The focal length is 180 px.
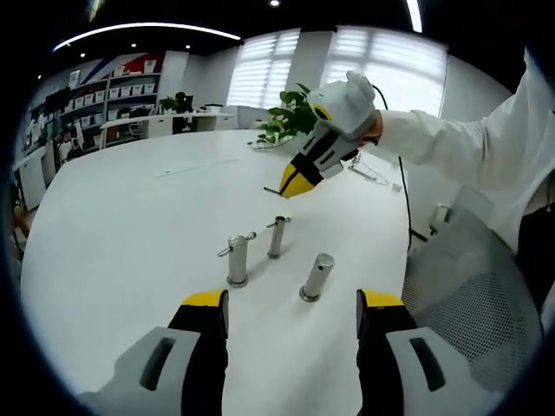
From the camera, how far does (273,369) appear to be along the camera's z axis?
0.406 feet

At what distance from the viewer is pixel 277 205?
0.387 m

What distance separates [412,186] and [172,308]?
96.10 inches

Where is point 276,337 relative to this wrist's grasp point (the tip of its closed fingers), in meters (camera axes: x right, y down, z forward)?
(-0.017, 0.070, 0.041)

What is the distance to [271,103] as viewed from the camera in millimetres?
2898

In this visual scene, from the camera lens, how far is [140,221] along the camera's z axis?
24.1cm

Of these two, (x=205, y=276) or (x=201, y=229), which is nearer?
(x=205, y=276)

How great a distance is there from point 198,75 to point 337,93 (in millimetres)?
5879

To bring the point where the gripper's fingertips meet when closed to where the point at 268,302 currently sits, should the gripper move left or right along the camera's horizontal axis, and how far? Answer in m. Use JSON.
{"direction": "left", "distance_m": 0.027}

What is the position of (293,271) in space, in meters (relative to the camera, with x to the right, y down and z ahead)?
(0.006, 0.082, 0.242)

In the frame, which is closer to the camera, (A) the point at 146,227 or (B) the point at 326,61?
(A) the point at 146,227

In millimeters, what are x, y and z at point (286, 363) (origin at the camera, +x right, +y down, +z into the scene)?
(-2, 146, 132)

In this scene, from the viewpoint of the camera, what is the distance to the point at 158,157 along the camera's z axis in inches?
19.85

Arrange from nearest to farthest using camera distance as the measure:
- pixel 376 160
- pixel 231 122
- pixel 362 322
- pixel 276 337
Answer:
pixel 362 322 → pixel 276 337 → pixel 376 160 → pixel 231 122

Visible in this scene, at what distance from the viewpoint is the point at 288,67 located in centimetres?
247.9

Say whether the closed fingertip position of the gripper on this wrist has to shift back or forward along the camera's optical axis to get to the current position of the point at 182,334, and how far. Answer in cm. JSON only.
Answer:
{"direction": "back", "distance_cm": 6.4}

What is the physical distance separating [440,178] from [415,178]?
0.351 meters

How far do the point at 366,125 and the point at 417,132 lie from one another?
0.095 metres

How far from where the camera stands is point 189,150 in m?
0.616

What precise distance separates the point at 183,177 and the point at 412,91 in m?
2.577

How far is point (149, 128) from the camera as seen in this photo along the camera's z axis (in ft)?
6.153

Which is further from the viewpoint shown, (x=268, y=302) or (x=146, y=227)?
(x=146, y=227)

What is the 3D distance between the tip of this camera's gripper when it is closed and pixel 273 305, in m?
0.091

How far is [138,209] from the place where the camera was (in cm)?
26.3

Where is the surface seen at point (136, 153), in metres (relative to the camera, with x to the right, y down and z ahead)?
(-0.592, -0.225, 0.505)

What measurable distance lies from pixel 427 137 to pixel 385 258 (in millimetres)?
227

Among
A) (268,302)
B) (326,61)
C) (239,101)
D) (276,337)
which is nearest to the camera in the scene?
(276,337)
